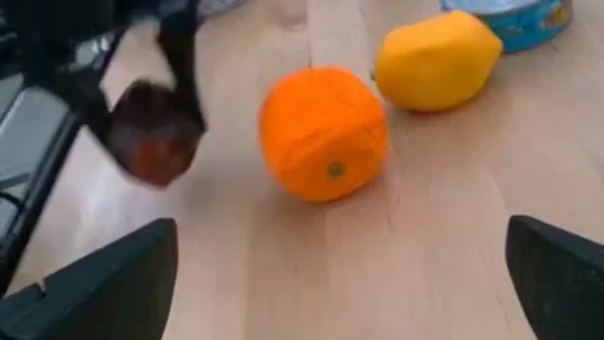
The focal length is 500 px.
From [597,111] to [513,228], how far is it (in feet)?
0.688

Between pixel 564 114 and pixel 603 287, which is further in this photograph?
pixel 564 114

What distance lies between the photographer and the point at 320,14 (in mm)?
459

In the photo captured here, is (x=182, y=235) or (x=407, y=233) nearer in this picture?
(x=407, y=233)

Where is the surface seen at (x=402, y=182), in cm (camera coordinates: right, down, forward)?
(5.8, 0.7, 29.0)

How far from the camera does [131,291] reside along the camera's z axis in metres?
0.084

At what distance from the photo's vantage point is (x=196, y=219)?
33.1cm

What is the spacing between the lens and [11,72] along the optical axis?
0.287m

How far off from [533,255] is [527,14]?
0.852 feet

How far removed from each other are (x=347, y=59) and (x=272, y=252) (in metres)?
0.177

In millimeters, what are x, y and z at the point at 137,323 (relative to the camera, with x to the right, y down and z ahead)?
(-28, 26, 87)

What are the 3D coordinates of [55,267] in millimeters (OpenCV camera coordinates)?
(-171, 68, 350)

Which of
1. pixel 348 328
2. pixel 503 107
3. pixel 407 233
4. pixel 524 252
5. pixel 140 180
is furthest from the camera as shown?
pixel 140 180

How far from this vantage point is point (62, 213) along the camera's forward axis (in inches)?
15.45

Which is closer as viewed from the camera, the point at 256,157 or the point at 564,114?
the point at 564,114

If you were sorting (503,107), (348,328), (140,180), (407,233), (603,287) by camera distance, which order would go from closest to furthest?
(603,287) → (348,328) → (407,233) → (503,107) → (140,180)

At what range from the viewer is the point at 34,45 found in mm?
275

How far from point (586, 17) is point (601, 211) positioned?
15.8cm

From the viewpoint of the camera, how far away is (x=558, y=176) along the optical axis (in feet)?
0.841

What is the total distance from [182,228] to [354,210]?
0.382 ft

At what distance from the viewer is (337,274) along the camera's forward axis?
0.868 ft

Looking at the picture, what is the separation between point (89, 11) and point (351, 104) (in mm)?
151

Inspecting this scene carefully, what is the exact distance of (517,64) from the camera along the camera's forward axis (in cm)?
32.1
